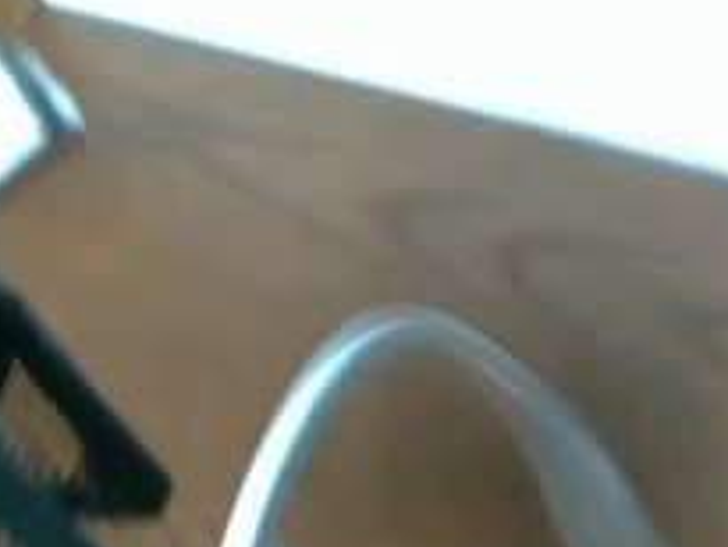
Q: Which sits closer to the camera, the surface at (x=346, y=257) or the surface at (x=498, y=516), in this frame?
A: the surface at (x=498, y=516)
Q: how far away is the surface at (x=76, y=175) from the camera in this shot
A: about 831 mm
Q: What depth does the camera see the surface at (x=619, y=282) at?
A: about 624 mm
